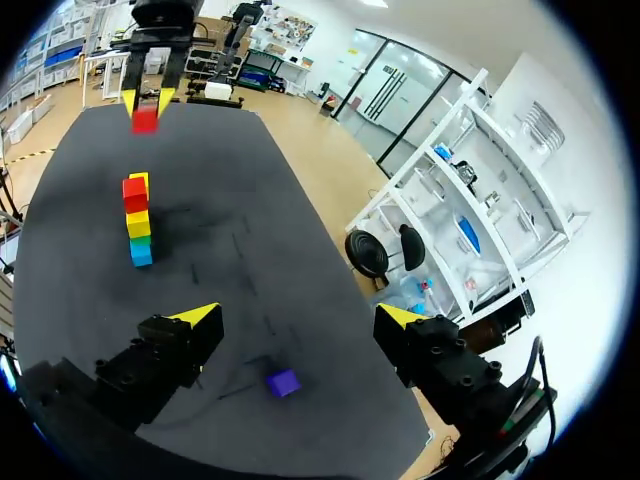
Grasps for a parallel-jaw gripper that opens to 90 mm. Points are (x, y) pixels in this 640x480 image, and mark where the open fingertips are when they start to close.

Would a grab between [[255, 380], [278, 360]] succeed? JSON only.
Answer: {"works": false, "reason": "slips"}

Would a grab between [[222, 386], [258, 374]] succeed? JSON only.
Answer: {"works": false, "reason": "misses"}

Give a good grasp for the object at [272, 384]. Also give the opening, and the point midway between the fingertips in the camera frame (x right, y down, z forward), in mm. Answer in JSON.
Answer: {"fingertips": [[265, 390], [287, 368]], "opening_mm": 47, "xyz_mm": [-40, 200, 236]}

